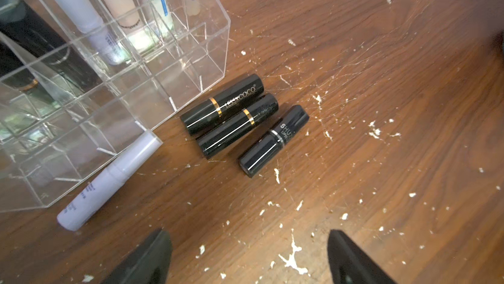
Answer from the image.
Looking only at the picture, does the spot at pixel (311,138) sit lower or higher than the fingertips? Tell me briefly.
The spot at pixel (311,138) is higher in the picture.
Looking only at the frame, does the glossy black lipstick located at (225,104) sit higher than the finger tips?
Yes.
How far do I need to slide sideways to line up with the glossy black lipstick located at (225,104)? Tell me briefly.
19 mm to the left, more or less.
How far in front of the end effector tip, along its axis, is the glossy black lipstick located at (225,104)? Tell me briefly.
Approximately 109 mm.
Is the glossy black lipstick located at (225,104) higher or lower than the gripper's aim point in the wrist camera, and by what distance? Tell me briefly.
Looks like 14 mm up.
